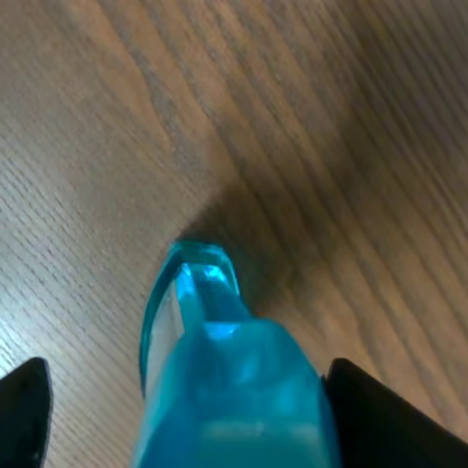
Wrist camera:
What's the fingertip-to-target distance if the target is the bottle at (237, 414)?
31 mm
